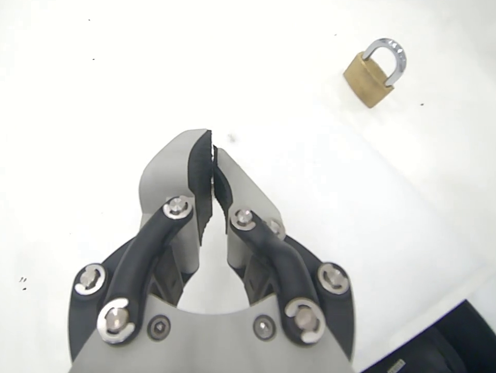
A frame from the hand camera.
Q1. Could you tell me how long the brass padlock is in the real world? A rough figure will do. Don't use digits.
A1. Six centimetres

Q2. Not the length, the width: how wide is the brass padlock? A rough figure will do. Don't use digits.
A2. Four centimetres

